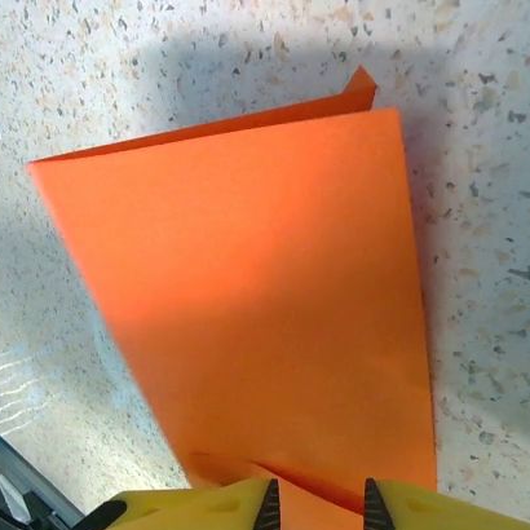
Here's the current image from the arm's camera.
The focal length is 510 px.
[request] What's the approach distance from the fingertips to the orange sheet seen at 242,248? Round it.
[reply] approximately 4 centimetres
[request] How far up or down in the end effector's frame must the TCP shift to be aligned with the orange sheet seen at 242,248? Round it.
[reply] up by 4 centimetres
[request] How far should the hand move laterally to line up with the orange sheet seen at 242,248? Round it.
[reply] left by 2 centimetres
